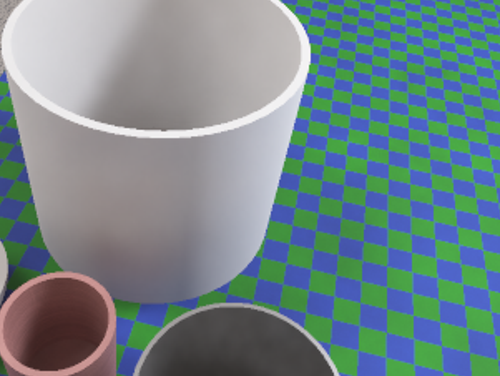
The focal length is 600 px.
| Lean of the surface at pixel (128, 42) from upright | 1° |
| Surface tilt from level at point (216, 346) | 88° |
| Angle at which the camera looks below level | 47° |
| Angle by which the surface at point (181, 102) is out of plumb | 1° |
